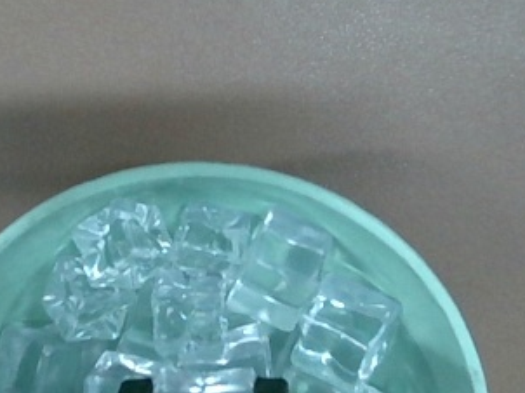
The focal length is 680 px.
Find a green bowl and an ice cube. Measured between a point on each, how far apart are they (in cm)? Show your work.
Green bowl: pixel (430, 369), depth ~ 17.2 cm
Ice cube: pixel (275, 284), depth ~ 17.9 cm
Difference in the image plane ~ 4.5 cm
Depth difference = 17.9 - 17.2 = 0.7 cm
Total distance = sqrt(difference in the image plane**2 + depth difference**2) = sqrt(4.5**2 + 0.7**2) = 4.6 cm
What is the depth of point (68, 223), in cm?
16.6
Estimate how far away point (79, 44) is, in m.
0.196
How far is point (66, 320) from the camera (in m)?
0.178
